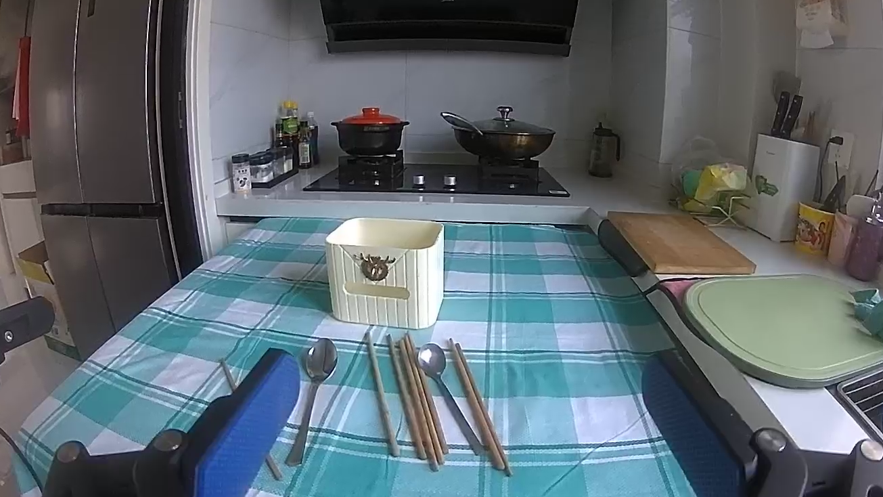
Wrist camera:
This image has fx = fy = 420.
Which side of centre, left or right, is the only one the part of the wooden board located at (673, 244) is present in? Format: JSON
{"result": "right"}
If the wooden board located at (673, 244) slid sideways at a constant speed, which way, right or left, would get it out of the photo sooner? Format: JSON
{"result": "right"}
